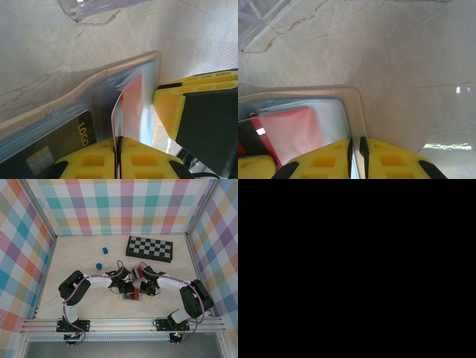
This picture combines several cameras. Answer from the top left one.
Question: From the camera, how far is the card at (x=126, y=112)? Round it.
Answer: 11 centimetres

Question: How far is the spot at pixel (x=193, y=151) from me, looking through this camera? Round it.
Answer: 10 centimetres

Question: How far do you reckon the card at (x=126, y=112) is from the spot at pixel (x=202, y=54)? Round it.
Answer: 14 centimetres

